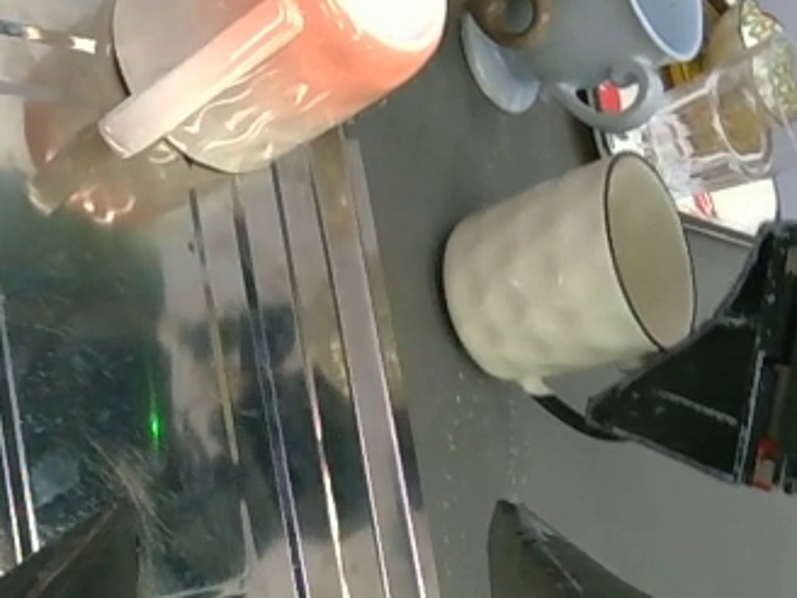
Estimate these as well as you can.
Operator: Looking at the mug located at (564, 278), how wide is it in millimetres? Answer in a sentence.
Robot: The mug located at (564, 278) measures 80 mm across.
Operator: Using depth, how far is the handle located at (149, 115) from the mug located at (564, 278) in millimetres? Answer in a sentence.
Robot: The actual distance between the handle located at (149, 115) and the mug located at (564, 278) is close to 185 mm.
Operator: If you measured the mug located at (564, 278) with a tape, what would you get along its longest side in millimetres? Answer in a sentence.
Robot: From one end to the other, the mug located at (564, 278) is roughly 115 mm.
